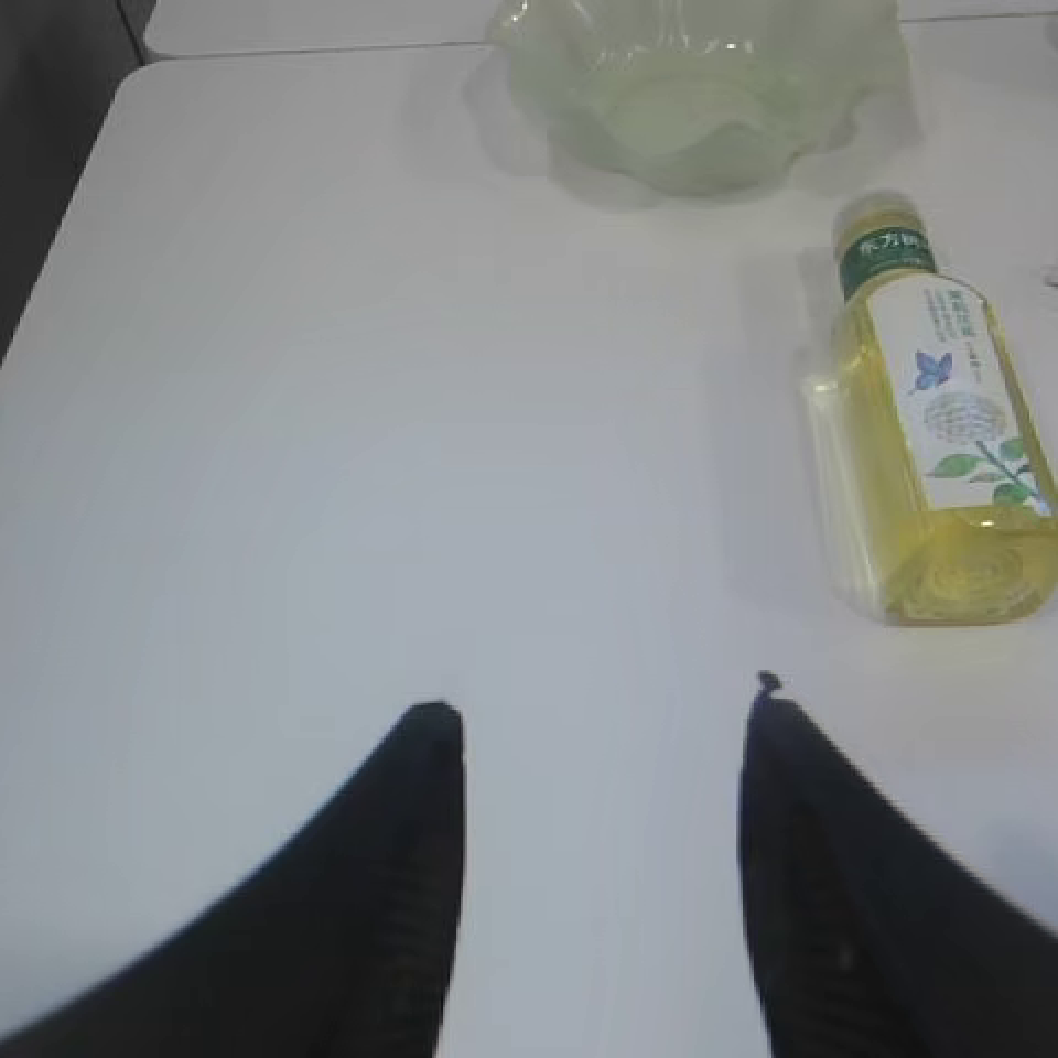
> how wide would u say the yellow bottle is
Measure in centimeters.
around 6.3 cm
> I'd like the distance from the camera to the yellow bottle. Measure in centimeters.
around 38.9 cm
